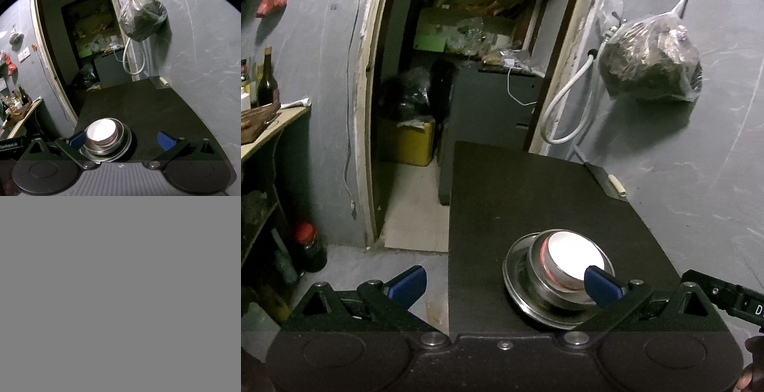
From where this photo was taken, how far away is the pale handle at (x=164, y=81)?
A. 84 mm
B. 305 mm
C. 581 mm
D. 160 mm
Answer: C.
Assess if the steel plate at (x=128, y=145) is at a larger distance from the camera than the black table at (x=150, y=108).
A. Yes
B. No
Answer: B.
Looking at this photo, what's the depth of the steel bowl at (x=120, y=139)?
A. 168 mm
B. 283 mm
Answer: B.
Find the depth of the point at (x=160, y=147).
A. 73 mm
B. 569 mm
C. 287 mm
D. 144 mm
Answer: C.
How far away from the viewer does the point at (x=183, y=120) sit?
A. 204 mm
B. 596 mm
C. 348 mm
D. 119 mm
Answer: C.
